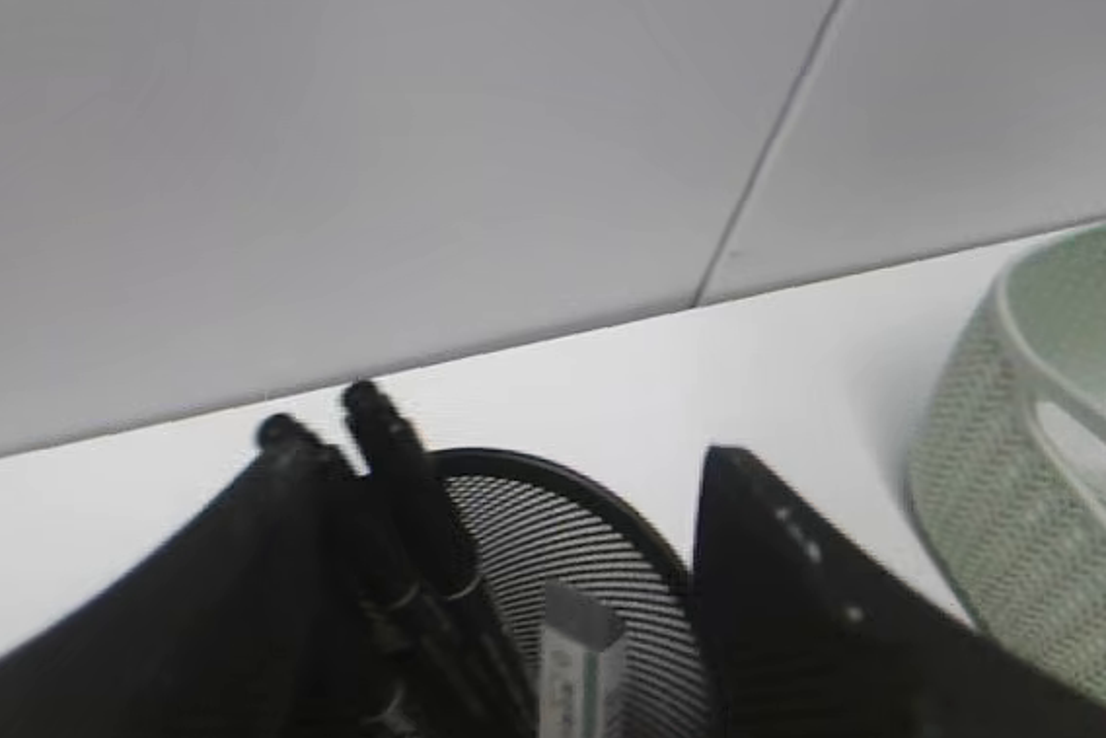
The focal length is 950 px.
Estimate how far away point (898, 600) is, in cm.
8.2
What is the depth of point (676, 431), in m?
0.325
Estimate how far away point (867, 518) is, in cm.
31.3
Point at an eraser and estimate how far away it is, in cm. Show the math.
Location: (579, 686)
Opposite edges: (539, 670), (626, 674)
Span in the image = sqrt((626 - 539)**2 + (674 - 670)**2) = 87 px
Real span ~ 1.6 cm
Depth = focal length * real span / span in the image = 950 * 1.6 / 87 = 17.5 cm
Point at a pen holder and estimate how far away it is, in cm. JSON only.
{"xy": [641, 538], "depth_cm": 18.8}
